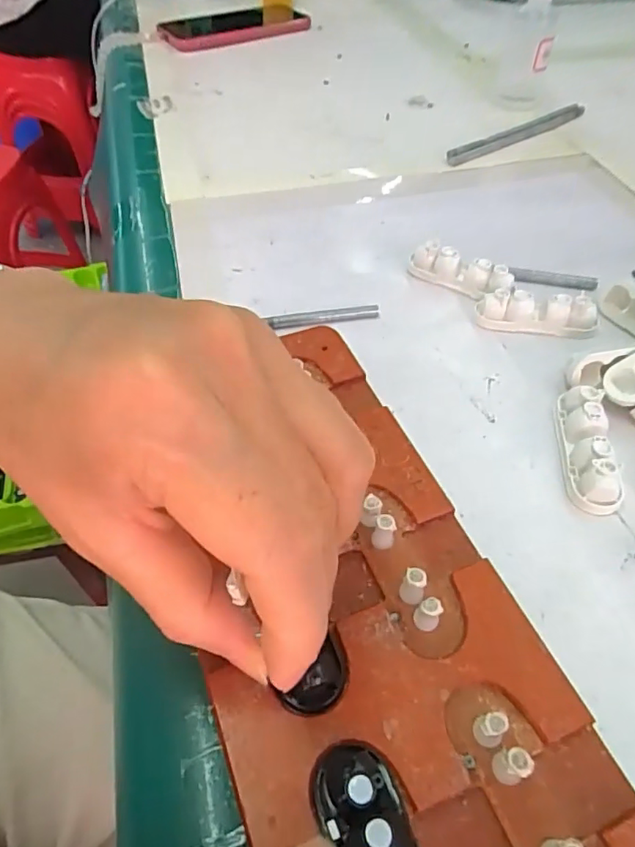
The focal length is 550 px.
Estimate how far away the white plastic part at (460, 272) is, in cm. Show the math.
Edges: (413, 252), (513, 286)
Physical span: about 5.9 cm
Apparent span = sqrt((513 - 413)^2 + (286 - 252)^2) = 106 px
Distance = focal length * physical span / apparent span = 550 * 5.9 / 106 = 30.6 cm
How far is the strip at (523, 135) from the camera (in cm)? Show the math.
Edges: (446, 161), (584, 109)
Physical span: about 11.8 cm
Apparent span = sqrt((584 - 446)^2 + (161 - 109)^2) = 147 px
Distance = focal length * physical span / apparent span = 550 * 11.8 / 147 = 44.1 cm
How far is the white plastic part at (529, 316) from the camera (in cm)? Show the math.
Edges: (475, 308), (598, 317)
Physical span: about 6.4 cm
Apparent span = sqrt((598 - 475)^2 + (317 - 308)^2) = 123 px
Distance = focal length * physical span / apparent span = 550 * 6.4 / 123 = 28.6 cm
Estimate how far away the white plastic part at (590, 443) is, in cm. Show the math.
Edges: (574, 386), (602, 516)
Physical span: about 5.6 cm
Apparent span = sqrt((602 - 574)^2 + (516 - 386)^2) = 133 px
Distance = focal length * physical span / apparent span = 550 * 5.6 / 133 = 23.2 cm
